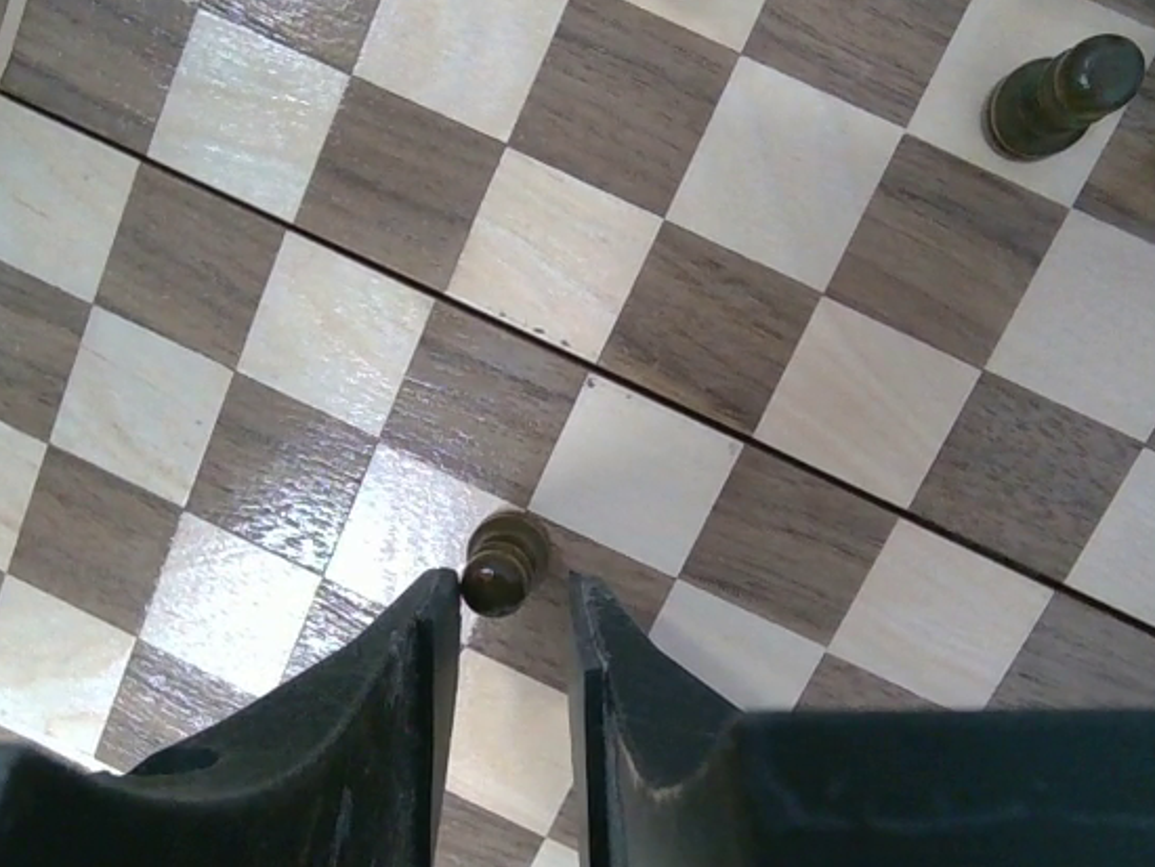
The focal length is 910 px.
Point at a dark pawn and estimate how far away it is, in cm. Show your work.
Location: (1072, 87)
Edges: (988, 135), (1140, 59)
Size in pixels = √((1140 - 988)² + (135 - 59)²) = 170 px
Real size ≈ 2.5 cm
Depth = focal length × real size / size in pixels = 910 × 2.5 / 170 = 13.4 cm
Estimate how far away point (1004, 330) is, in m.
0.156
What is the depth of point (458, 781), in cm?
18.2
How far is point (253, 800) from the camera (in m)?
0.053
